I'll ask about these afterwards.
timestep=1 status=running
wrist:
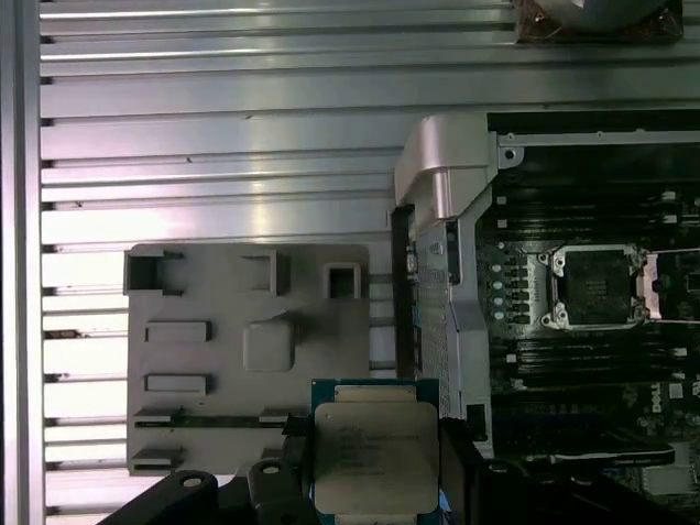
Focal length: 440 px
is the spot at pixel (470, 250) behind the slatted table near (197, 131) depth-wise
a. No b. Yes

a

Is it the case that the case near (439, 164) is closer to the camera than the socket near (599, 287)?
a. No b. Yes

b

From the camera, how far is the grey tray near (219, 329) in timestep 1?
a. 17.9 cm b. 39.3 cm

b

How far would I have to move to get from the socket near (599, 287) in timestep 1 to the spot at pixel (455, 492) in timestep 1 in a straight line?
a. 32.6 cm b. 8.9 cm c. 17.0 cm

a

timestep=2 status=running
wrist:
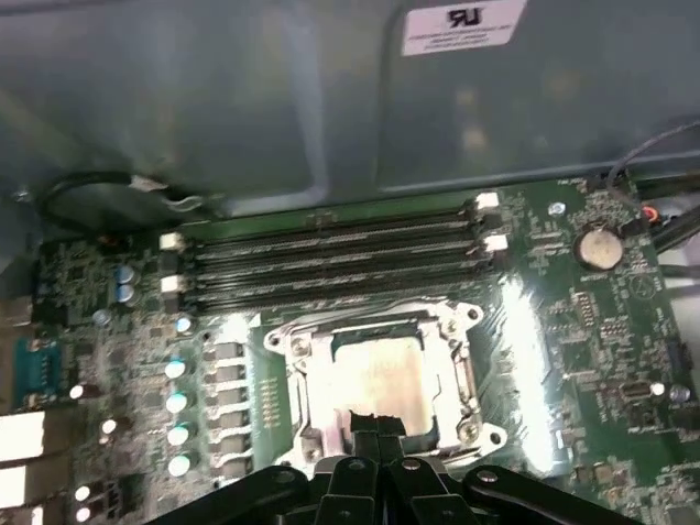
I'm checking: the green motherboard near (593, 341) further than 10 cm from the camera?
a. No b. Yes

b

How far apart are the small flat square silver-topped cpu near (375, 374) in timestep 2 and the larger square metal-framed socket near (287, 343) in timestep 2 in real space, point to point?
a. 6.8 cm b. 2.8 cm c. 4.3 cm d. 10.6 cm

c

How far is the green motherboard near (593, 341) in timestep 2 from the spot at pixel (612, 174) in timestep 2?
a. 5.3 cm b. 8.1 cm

b

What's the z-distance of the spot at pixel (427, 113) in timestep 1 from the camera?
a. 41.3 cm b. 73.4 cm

a

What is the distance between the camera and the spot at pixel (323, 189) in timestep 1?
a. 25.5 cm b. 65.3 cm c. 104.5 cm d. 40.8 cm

d

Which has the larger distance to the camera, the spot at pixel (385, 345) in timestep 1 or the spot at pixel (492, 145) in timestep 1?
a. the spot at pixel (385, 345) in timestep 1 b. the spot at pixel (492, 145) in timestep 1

a

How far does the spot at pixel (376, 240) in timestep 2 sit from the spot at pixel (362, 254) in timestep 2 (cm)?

1.0 cm

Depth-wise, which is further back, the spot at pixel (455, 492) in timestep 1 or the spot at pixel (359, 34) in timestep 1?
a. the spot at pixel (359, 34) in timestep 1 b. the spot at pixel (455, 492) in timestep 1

a

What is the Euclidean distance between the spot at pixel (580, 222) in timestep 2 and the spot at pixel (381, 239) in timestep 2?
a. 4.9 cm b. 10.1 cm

b

